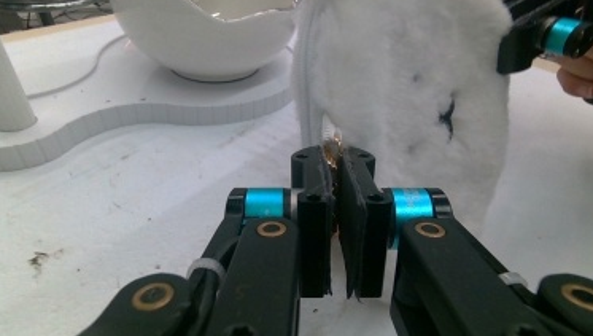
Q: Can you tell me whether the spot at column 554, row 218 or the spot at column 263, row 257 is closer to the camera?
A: the spot at column 263, row 257
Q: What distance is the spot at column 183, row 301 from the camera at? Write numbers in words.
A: two inches
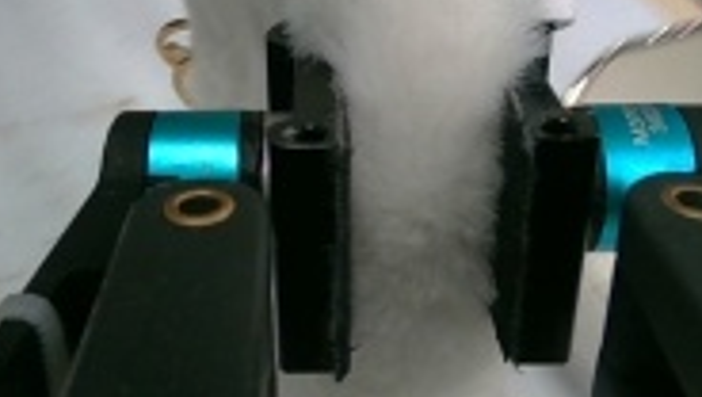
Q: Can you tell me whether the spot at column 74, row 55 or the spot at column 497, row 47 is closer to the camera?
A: the spot at column 497, row 47
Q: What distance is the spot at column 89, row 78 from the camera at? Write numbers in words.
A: thirteen inches
